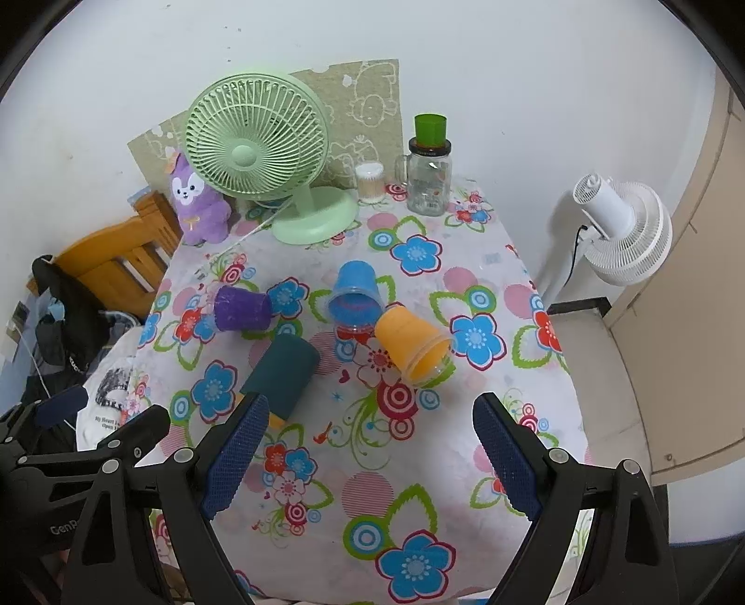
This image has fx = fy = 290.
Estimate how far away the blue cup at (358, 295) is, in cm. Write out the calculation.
Real span ≈ 9.5 cm
Edges: (347, 330), (369, 265)
Span in the image = sqrt((369 - 347)^2 + (330 - 265)^2) = 69 px
Depth = focal length * real span / span in the image = 290 * 9.5 / 69 = 39.9 cm
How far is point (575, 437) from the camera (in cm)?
27.1
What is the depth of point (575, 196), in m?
0.502
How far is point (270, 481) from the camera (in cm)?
28.8
